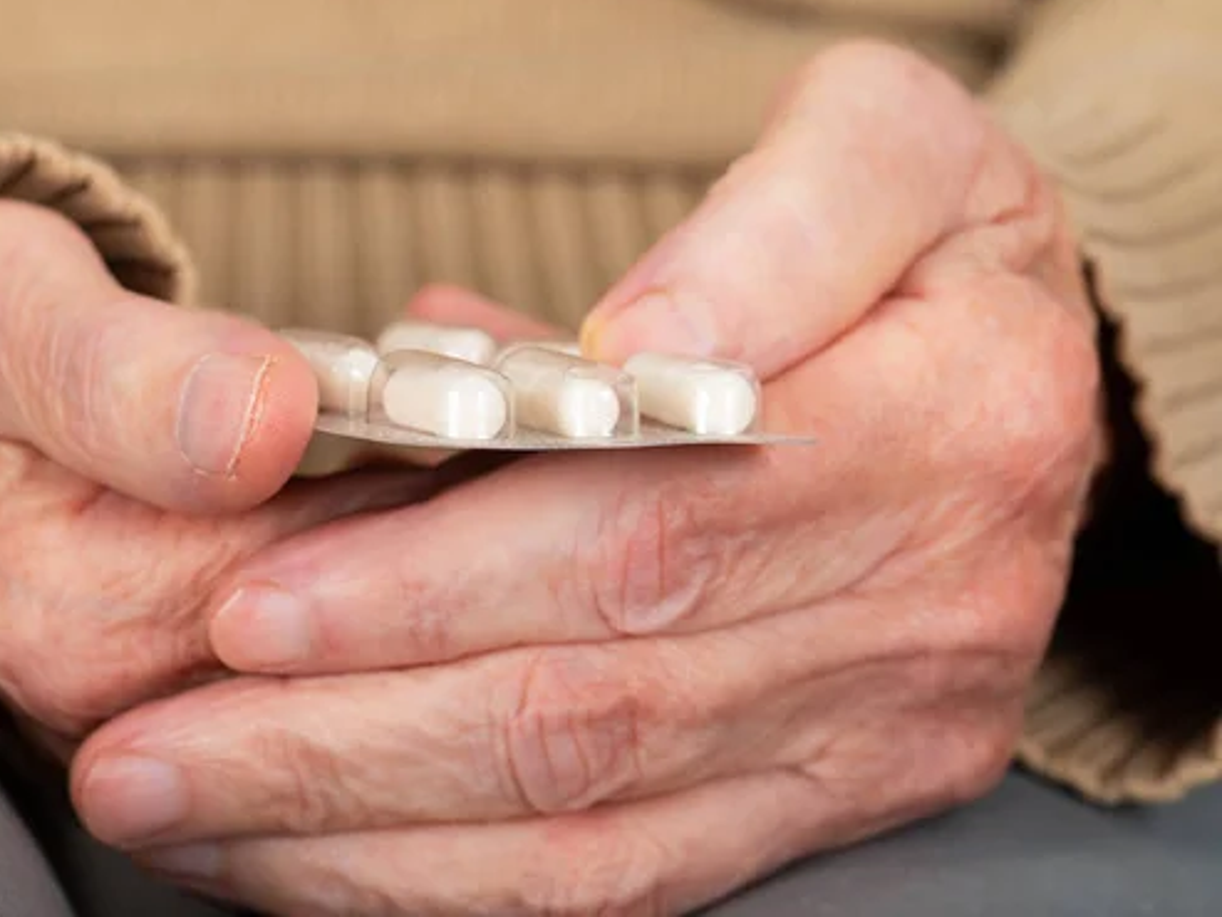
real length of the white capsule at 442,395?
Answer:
1.9 centimeters
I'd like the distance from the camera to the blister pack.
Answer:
33.5 centimeters
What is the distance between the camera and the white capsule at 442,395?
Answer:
32.3 centimeters
